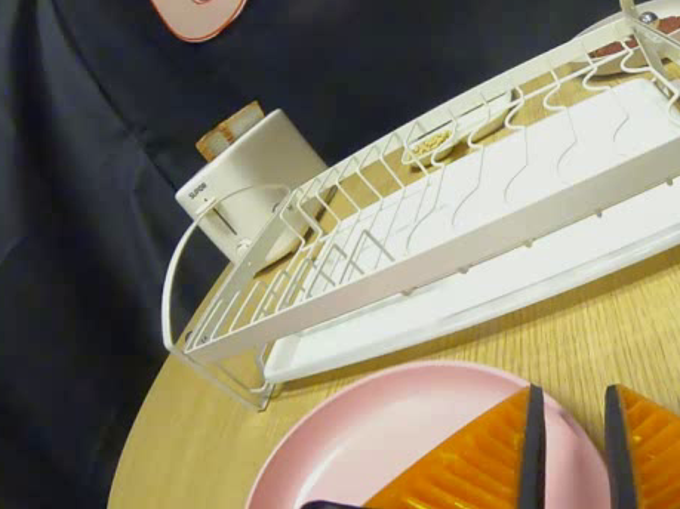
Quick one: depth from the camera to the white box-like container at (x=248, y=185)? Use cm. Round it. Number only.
57
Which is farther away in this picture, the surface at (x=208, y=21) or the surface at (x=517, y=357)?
surface at (x=208, y=21)
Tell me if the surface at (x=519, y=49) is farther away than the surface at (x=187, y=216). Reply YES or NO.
NO
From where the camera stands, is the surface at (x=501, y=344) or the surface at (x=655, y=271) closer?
surface at (x=655, y=271)
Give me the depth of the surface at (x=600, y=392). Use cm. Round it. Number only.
17
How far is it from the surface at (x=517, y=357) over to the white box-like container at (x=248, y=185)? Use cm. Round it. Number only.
43
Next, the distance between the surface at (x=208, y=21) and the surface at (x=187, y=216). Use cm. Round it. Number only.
45
